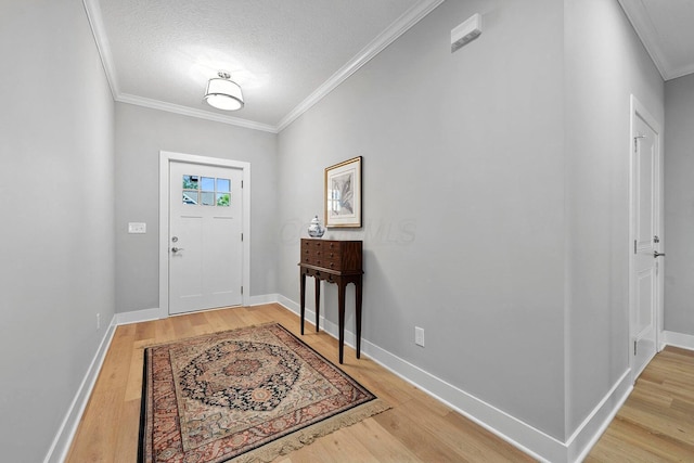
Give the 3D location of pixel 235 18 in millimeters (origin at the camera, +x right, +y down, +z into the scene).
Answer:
(-837, -1601, 2207)

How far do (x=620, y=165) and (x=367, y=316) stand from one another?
2144mm

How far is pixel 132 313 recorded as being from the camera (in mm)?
3580

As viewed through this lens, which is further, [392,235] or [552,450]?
[392,235]

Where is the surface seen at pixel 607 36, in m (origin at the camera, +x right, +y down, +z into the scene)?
(1.58, -1.19, 1.78)

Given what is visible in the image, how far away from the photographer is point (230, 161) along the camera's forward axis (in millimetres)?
4191

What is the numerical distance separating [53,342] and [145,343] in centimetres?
176

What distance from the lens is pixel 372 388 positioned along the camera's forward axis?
2.10m

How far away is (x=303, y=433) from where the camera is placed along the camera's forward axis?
5.36 feet

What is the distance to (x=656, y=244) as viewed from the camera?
8.82 ft

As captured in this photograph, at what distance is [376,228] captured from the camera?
2545 millimetres

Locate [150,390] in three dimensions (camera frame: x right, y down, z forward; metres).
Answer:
(-1.39, 1.12, 2.06)

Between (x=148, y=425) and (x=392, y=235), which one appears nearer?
(x=148, y=425)

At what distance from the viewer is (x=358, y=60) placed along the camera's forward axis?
269 centimetres

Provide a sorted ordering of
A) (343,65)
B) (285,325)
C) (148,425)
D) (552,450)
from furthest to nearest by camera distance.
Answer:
(285,325), (343,65), (148,425), (552,450)

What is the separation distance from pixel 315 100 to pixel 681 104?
362 centimetres

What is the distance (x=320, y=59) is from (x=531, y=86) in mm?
1945

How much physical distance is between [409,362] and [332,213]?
1632mm

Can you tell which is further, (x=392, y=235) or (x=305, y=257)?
(x=305, y=257)

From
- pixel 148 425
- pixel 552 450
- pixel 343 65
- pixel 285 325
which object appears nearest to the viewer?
pixel 552 450

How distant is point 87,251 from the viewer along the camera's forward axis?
208 cm

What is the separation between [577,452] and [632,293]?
1.32m

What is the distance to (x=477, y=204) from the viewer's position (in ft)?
5.70
